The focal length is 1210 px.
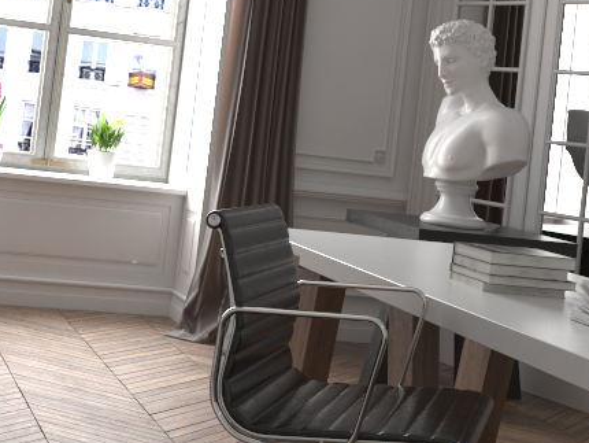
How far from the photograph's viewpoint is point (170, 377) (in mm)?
5187

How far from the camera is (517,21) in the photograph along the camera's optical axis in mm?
6049

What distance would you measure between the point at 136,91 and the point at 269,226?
6.94 metres

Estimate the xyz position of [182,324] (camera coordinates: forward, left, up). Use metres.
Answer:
(6.15, 0.56, -0.51)

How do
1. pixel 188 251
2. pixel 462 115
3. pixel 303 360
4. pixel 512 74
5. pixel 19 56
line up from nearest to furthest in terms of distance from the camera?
pixel 303 360 → pixel 462 115 → pixel 512 74 → pixel 188 251 → pixel 19 56

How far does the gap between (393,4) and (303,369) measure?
312cm

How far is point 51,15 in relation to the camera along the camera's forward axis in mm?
6540

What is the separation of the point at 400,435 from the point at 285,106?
13.0 ft

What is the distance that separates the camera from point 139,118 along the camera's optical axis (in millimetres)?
9636

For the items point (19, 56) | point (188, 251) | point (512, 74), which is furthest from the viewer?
point (19, 56)

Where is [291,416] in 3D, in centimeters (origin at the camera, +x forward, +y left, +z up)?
(263, 1, -40)

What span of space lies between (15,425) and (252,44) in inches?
105

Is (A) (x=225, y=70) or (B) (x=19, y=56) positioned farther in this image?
(B) (x=19, y=56)

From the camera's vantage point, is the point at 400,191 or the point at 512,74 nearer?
the point at 512,74

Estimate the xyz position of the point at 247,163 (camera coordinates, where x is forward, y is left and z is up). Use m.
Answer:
(6.17, 0.24, 0.29)

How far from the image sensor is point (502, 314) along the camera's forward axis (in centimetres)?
285

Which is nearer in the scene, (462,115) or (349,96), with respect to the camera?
(462,115)

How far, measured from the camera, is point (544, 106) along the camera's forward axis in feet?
19.3

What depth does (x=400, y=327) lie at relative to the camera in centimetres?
402

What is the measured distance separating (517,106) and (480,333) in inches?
134

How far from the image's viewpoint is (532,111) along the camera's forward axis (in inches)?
234

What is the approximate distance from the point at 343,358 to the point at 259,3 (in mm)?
1816

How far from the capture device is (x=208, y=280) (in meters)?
6.21
